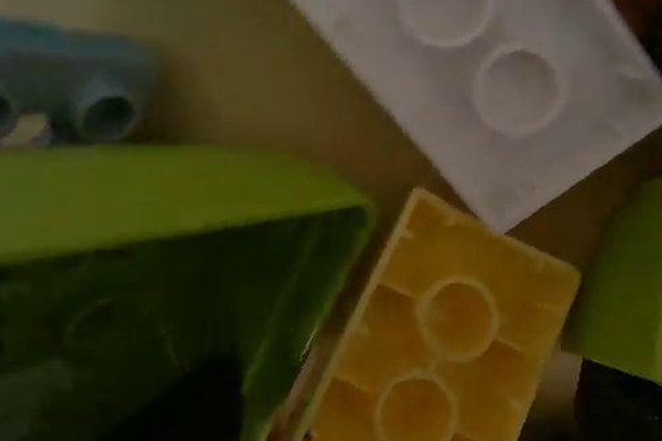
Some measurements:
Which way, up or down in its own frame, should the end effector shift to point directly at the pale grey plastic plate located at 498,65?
up
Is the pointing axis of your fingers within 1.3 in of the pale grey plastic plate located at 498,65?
No
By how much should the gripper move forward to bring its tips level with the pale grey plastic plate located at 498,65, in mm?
5
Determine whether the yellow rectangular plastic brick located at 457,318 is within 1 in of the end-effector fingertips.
Yes
